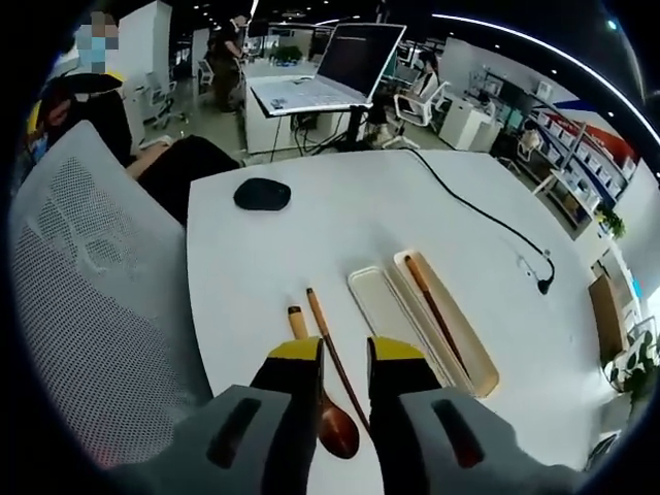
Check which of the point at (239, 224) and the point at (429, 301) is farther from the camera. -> the point at (239, 224)
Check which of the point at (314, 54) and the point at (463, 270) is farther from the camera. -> the point at (314, 54)
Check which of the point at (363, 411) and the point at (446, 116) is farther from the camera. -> the point at (446, 116)
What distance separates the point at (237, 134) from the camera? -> 219.9 cm
